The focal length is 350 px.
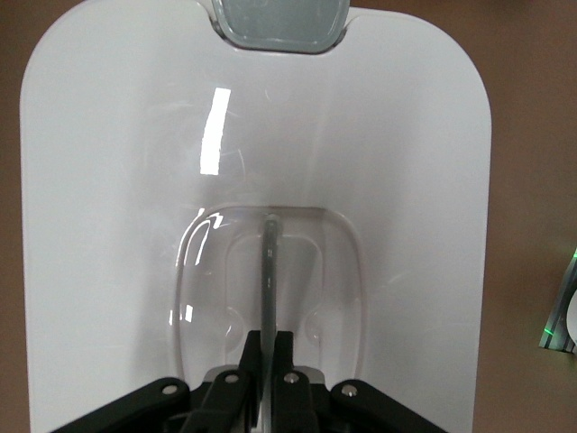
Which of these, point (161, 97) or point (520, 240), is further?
point (520, 240)

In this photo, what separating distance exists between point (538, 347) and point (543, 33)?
43.2 centimetres

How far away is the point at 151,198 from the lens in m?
0.19

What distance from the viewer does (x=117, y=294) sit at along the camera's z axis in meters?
0.19

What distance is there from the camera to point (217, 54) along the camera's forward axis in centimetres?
17.8

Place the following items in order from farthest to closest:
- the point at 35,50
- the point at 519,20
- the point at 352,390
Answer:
the point at 519,20 → the point at 35,50 → the point at 352,390

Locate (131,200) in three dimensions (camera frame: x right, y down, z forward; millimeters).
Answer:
(-85, -10, 185)

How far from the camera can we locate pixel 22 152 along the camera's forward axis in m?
0.16

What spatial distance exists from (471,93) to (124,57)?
0.589 feet

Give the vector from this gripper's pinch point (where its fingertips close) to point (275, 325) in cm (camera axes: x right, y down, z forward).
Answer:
(0.3, -1.3, 0.1)

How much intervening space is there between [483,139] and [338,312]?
0.13 meters

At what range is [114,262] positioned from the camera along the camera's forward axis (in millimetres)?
185

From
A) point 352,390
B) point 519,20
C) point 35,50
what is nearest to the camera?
point 352,390

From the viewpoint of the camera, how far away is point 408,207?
0.20 metres

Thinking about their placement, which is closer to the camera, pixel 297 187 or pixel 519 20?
pixel 297 187

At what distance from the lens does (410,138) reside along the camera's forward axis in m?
0.19

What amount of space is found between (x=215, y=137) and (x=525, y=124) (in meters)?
0.43

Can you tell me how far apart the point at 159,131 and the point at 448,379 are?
0.22m

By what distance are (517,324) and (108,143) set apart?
1.846 feet

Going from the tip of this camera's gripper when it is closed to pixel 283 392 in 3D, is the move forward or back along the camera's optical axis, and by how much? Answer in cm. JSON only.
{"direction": "back", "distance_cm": 5.5}

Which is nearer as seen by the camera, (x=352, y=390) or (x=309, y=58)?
(x=352, y=390)

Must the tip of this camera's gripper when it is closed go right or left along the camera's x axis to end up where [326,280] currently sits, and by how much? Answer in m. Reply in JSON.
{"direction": "right", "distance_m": 0.031}

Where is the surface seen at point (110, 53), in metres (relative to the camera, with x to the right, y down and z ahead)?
(-0.088, -0.081, 0.169)

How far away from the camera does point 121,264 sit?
18.6 cm

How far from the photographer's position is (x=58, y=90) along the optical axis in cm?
16.3

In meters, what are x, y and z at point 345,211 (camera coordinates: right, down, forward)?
(0.031, -0.005, 0.202)

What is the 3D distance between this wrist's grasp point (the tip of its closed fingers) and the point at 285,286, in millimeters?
45
